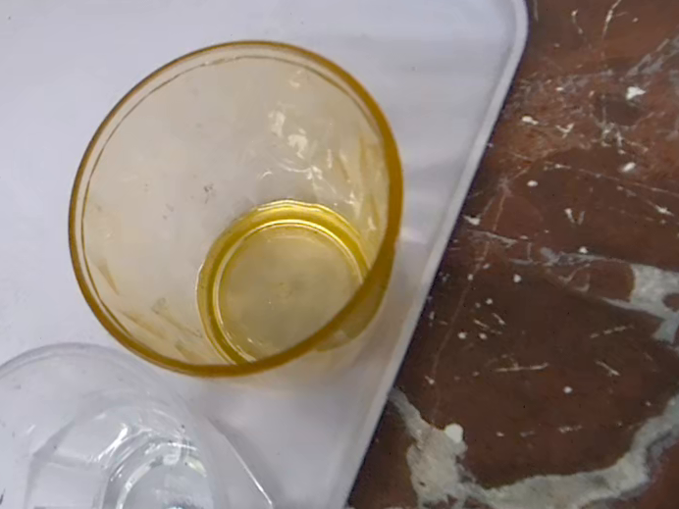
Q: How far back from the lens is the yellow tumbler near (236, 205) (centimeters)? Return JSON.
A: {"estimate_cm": 24.9}
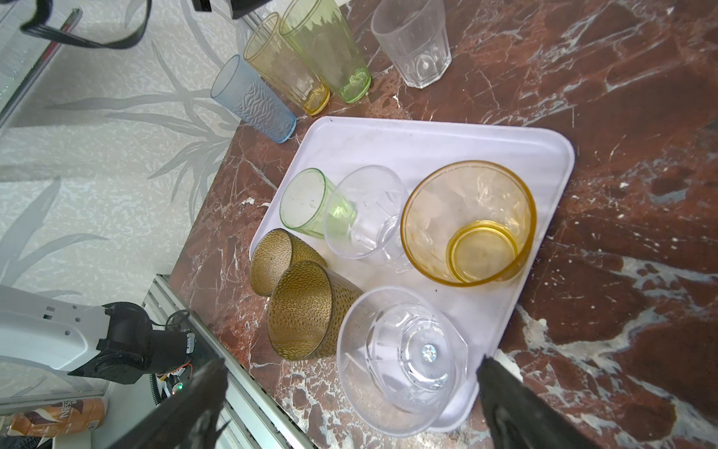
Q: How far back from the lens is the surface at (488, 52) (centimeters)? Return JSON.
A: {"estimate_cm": 31.2}
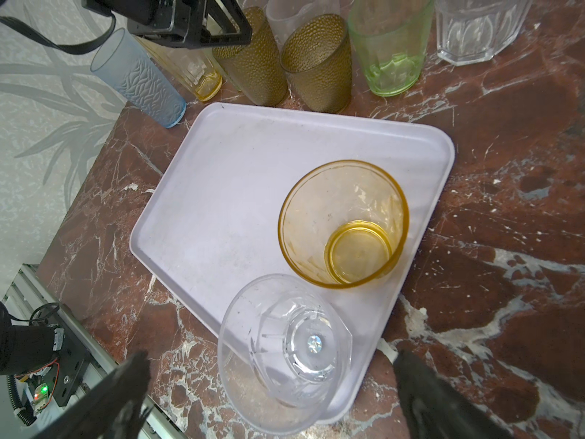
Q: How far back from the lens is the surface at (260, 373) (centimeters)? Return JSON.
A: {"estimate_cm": 18.8}
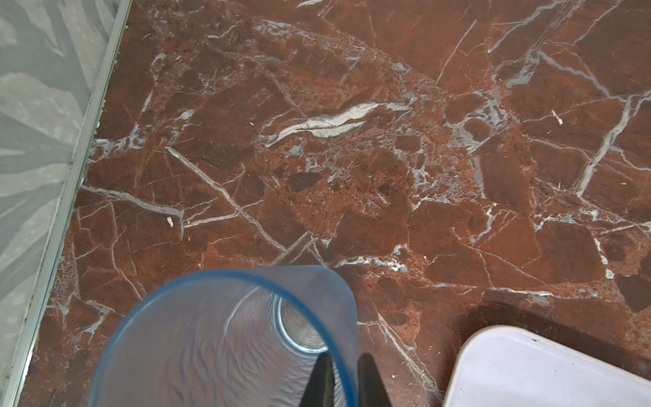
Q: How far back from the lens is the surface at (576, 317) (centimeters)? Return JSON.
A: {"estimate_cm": 18.4}
